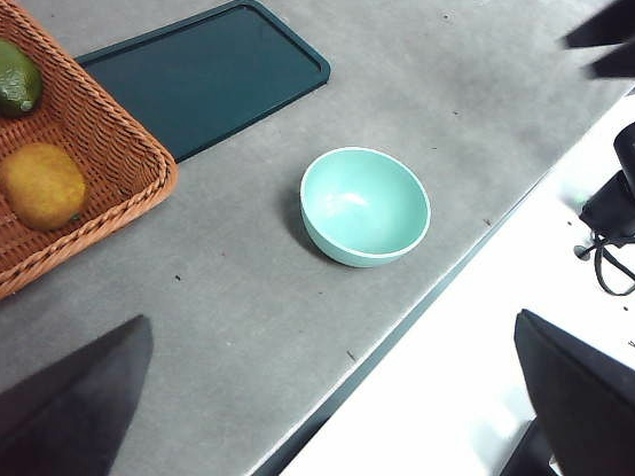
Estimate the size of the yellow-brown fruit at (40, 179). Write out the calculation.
True size ≈ 6.8 cm
Edge pixels: (22, 147), (66, 224)
Size in the image = √((66 − 22)² + (224 − 147)²) = 89 px
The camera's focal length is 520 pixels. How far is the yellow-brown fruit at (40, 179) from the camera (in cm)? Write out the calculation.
Distance = focal length × true size / size in the image = 520 × 6.8 / 89 = 39.7 cm
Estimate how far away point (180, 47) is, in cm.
58.8
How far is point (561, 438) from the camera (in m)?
0.102
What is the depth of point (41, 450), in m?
0.084
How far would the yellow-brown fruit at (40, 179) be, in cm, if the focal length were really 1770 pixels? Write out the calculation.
Distance = focal length × true size / size in the image = 1770 × 6.8 / 89 = 135.2 cm
